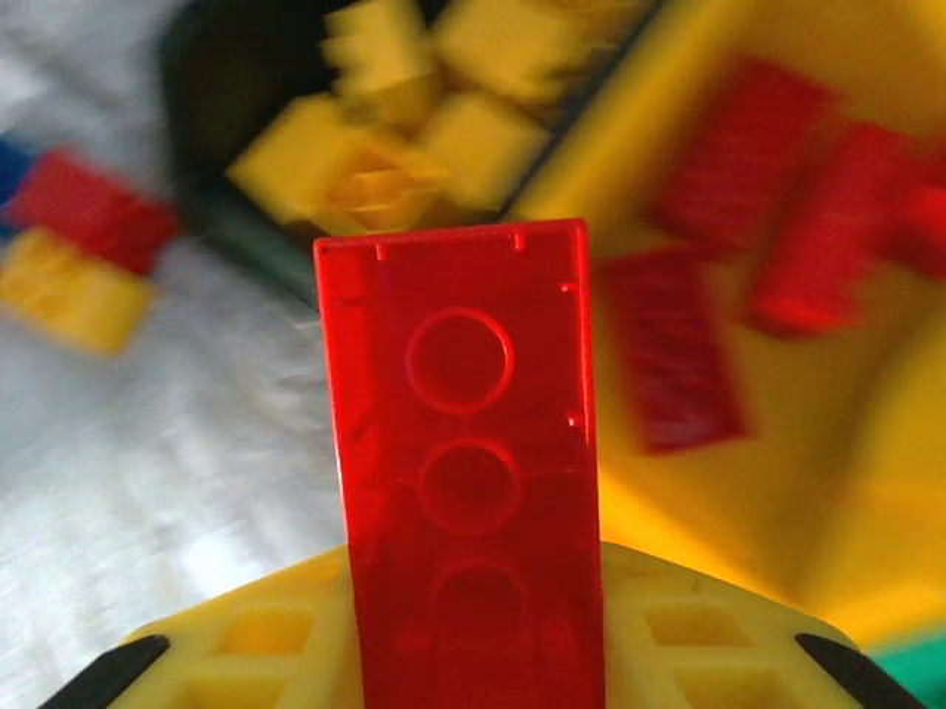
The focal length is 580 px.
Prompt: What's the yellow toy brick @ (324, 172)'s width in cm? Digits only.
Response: 3.8

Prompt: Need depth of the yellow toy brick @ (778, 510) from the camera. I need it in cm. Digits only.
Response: 18.6

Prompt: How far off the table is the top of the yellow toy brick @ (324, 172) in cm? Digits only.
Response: 4.1

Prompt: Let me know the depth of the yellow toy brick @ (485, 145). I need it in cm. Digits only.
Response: 19.1

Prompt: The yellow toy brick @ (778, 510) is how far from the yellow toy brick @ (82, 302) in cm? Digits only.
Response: 26.2

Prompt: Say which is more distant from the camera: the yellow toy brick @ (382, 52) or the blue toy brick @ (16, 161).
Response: blue toy brick

